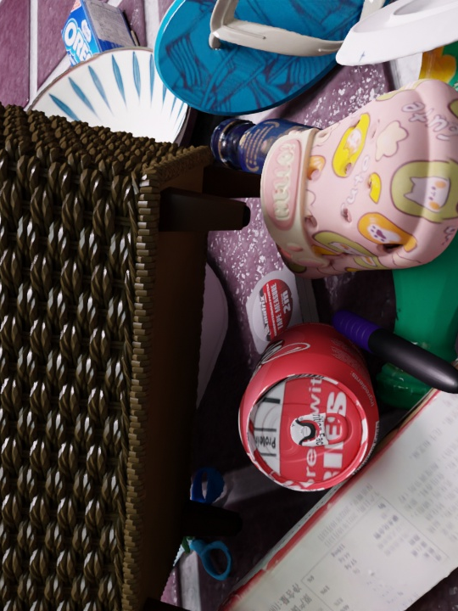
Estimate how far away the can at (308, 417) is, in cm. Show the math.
Edges: (311, 322), (310, 492)
Actual span: about 10.1 cm
Span in pixels = sqrt((311 - 310)^2 + (492 - 322)^2) = 170 px
Focal length: about 780 px
Distance from the camera = focal length * actual span / span in pixels = 780 * 10.1 / 170 = 46.3 cm
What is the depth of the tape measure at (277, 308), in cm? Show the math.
Edges: (247, 320), (312, 283)
Actual span: about 5.6 cm
Span in pixels = sqrt((312 - 247)^2 + (320 - 283)^2) = 75 px
Distance from the camera = focal length * actual span / span in pixels = 780 * 5.6 / 75 = 58.2 cm
